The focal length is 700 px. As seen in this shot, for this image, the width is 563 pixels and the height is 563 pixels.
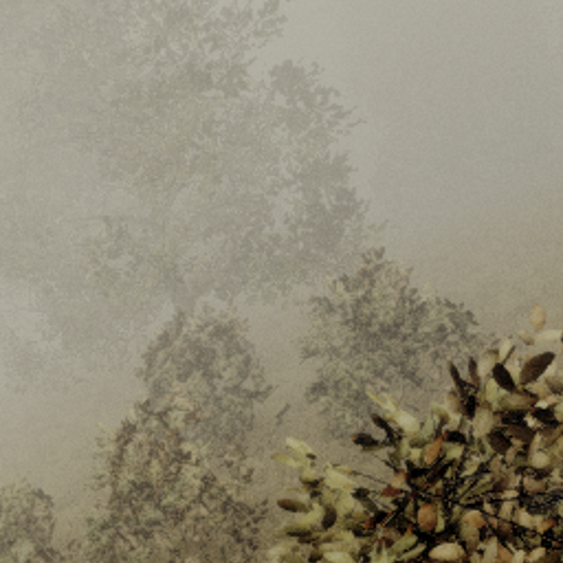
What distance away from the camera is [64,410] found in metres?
24.4

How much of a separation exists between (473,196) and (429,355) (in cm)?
3375

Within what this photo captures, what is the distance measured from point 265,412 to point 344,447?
3.09 m

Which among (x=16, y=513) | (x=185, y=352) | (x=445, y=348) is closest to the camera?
(x=16, y=513)

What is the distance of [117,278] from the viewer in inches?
756

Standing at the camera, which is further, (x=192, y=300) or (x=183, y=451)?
(x=192, y=300)

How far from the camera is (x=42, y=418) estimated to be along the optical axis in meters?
24.1

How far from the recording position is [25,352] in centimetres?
2479

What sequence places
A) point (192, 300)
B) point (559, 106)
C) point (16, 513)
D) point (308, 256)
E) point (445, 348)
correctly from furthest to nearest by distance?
point (559, 106) → point (192, 300) → point (308, 256) → point (445, 348) → point (16, 513)

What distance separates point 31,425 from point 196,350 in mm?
11853

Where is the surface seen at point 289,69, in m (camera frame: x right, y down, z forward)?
(-0.08, -5.61, 21.33)

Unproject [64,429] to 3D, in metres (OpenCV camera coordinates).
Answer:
(-6.36, 4.36, 19.56)

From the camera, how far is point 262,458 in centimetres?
1326

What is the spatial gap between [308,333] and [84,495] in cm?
599

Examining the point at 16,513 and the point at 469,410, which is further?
the point at 16,513

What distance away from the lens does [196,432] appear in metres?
14.3

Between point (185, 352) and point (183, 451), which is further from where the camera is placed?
point (185, 352)

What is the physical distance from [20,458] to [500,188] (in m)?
33.3

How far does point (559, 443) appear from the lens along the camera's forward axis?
4.28 m

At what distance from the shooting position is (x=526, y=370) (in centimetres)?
330

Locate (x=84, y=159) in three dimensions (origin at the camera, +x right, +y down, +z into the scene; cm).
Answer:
(-707, -421, 2511)
